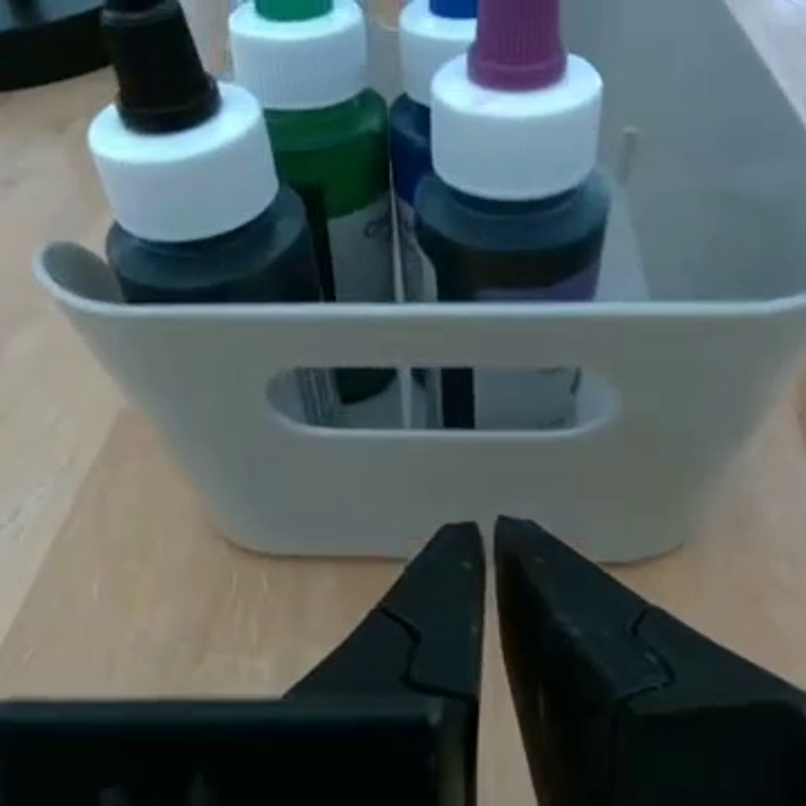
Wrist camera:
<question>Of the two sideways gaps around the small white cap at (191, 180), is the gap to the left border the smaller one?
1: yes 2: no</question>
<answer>1</answer>
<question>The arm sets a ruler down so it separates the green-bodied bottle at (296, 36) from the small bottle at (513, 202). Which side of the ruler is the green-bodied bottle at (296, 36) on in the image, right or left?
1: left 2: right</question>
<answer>1</answer>
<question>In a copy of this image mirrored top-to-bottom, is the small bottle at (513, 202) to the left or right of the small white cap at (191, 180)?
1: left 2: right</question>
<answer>2</answer>
